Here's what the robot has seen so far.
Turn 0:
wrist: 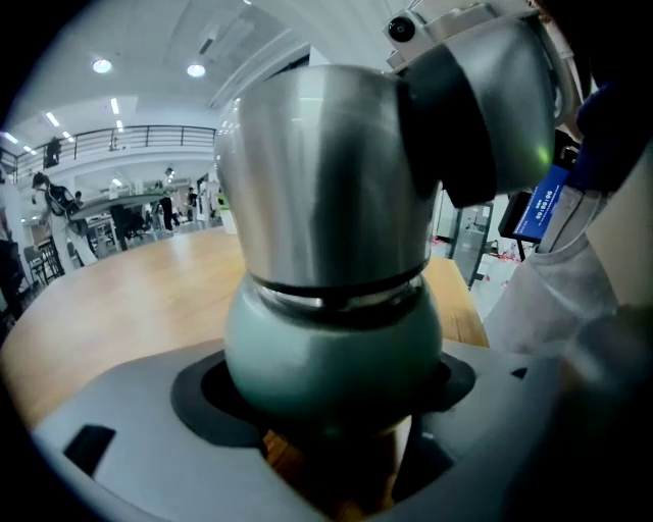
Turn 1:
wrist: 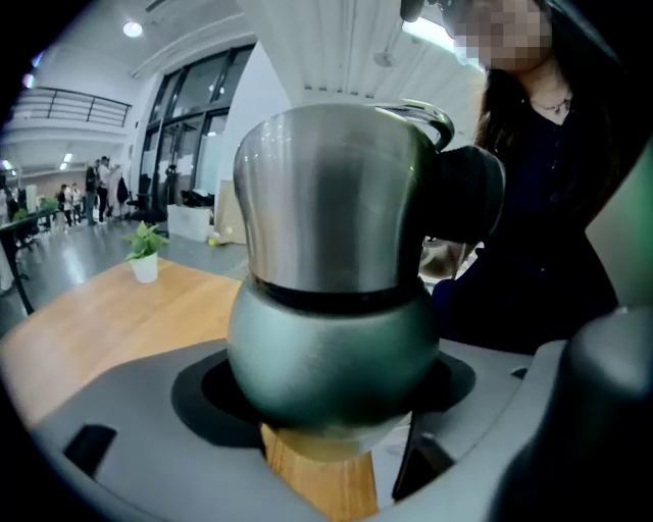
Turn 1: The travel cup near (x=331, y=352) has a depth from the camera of 2.0 inches.
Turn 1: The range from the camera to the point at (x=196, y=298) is 14.7 inches.
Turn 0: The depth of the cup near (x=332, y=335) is 2.6 inches.
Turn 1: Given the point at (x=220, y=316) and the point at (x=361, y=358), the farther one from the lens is the point at (x=220, y=316).
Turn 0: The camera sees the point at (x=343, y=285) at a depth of 2.9 inches.
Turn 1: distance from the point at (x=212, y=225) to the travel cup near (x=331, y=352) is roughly 121.7 inches
